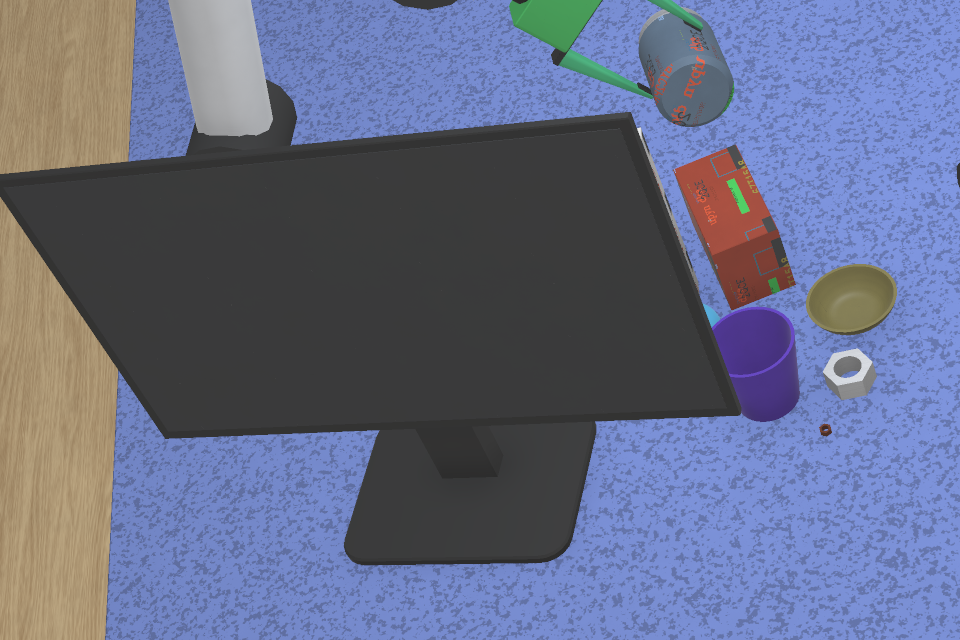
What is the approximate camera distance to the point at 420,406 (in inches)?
72.38

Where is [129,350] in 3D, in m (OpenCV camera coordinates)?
(-0.311, 0.027, 1.868)

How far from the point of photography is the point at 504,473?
191.2 centimetres

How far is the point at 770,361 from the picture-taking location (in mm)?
1888

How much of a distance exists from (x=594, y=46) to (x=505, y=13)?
14.3cm

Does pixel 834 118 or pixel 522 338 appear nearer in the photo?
pixel 522 338

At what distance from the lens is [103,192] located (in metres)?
1.710

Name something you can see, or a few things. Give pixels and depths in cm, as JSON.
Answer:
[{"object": "monitor", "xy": [398, 312], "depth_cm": 174.6}, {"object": "box", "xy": [734, 227], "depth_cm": 193.0}]

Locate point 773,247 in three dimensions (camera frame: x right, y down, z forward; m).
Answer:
(0.269, -0.066, 1.926)

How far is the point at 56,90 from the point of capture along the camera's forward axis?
4188 millimetres

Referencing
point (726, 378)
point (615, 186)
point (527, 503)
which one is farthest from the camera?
point (527, 503)

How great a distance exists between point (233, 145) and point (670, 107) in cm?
44.5

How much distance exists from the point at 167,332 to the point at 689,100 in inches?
21.42

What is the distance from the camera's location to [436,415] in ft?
6.048

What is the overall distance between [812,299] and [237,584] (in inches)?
23.21

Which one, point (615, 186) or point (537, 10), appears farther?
point (537, 10)

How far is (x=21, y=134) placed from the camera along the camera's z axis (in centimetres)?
412.4

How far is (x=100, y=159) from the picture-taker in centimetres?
398.0
